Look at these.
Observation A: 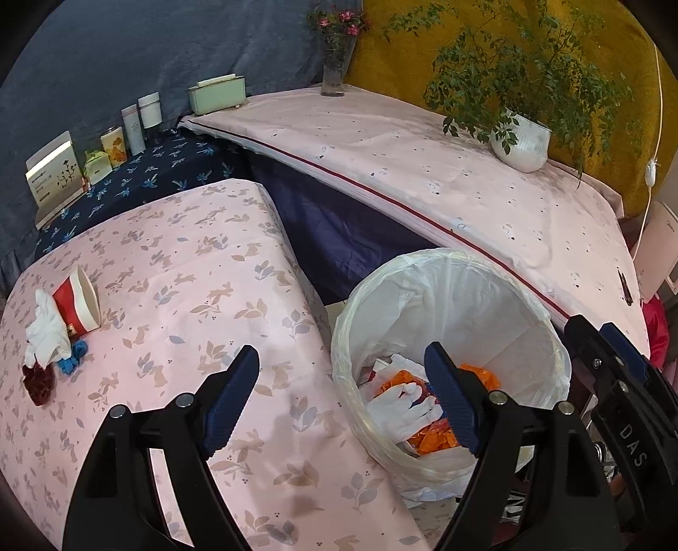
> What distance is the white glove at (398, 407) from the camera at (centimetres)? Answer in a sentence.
The white glove at (398, 407) is at a depth of 33.3 centimeters.
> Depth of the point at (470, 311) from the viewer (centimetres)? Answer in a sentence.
Along the camera's viewing axis, the point at (470, 311) is 32.7 centimeters out.
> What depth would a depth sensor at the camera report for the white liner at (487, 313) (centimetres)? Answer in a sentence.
Judging by eye, the white liner at (487, 313) is 30.9 centimeters from the camera.
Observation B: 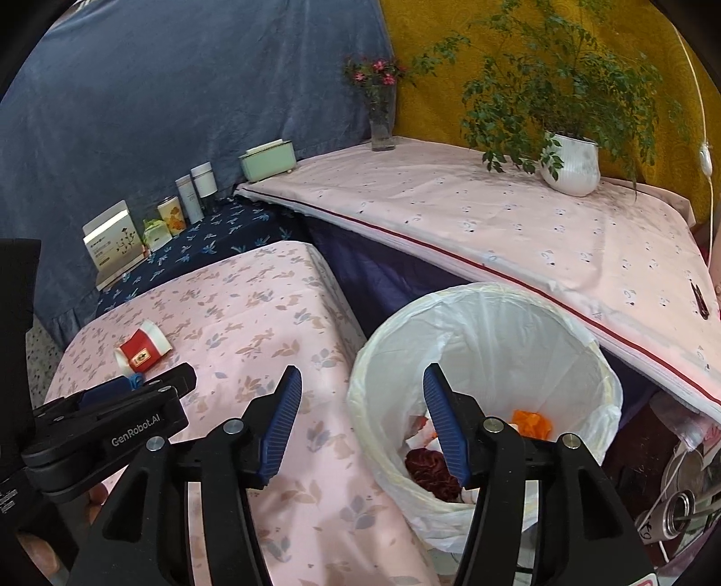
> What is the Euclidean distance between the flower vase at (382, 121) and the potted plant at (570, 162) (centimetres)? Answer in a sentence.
In the real scene, the flower vase at (382, 121) and the potted plant at (570, 162) are separated by 78.3 centimeters, point to point.
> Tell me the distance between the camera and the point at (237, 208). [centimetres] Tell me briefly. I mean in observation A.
The depth of the point at (237, 208) is 35.4 centimeters.
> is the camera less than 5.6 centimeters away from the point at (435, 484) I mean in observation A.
no
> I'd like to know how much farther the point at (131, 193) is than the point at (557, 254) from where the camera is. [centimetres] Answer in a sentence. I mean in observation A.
The point at (131, 193) sits deeper in the scene than the point at (557, 254), by 18.8 centimeters.
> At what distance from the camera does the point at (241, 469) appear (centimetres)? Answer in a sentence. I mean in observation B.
The image puts the point at (241, 469) at a depth of 6.2 centimeters.
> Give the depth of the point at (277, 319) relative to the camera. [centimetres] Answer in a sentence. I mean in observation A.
Looking through the camera, the point at (277, 319) is about 23.5 centimeters away.
